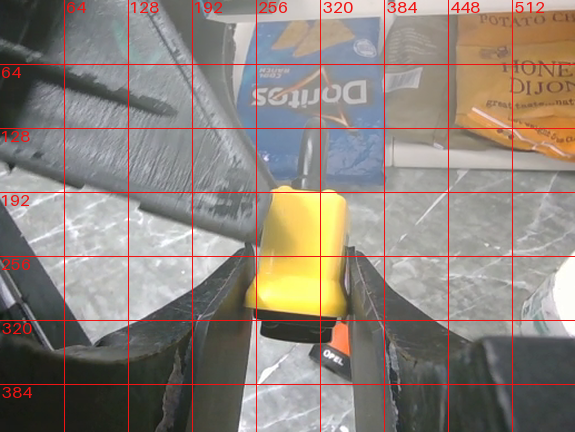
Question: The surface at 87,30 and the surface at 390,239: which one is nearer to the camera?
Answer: The surface at 87,30

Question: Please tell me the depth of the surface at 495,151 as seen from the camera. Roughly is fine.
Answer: 45 cm

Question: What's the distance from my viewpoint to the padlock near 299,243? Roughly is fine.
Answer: 12 cm

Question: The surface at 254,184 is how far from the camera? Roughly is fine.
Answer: 11 cm

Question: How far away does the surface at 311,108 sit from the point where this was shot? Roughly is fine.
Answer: 49 cm

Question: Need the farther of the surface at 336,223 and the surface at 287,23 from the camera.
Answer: The surface at 287,23

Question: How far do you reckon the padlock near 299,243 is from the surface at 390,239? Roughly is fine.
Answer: 36 cm

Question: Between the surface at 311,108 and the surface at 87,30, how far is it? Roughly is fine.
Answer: 39 cm

